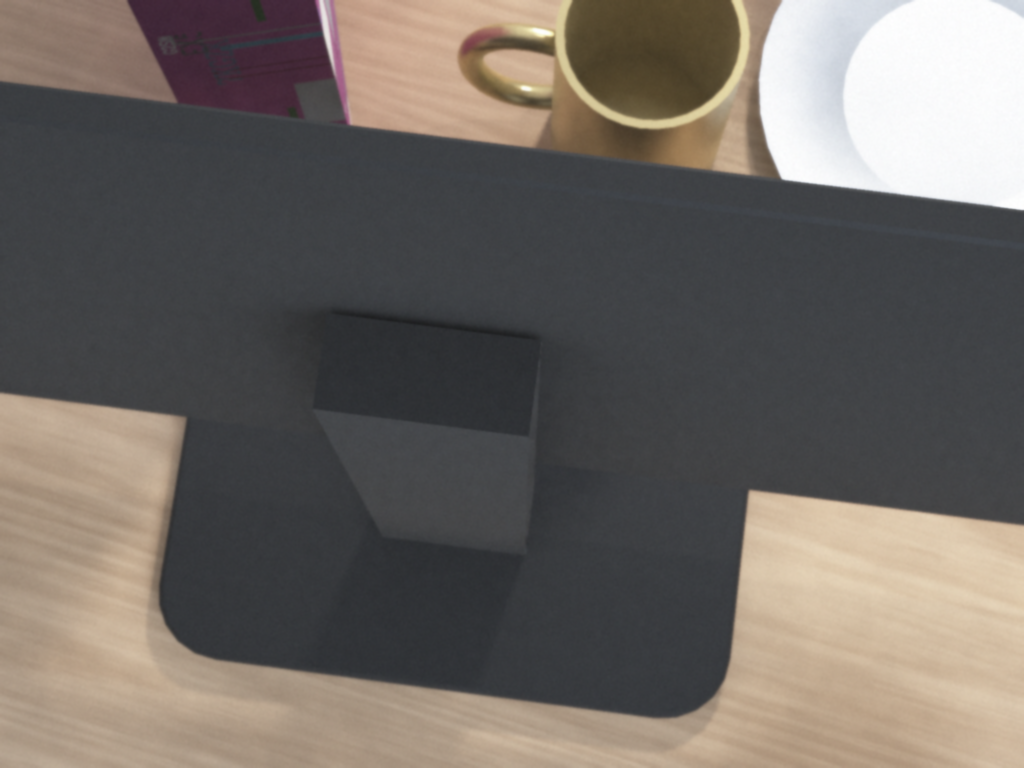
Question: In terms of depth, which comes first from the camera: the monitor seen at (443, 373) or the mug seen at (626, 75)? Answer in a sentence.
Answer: The monitor sits closer.

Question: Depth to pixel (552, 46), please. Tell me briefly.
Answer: Maybe 72.8 cm.

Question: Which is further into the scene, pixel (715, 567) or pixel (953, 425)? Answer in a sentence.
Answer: Pixel (715, 567) lies farther out.

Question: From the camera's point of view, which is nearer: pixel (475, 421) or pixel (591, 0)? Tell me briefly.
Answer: Pixel (475, 421).

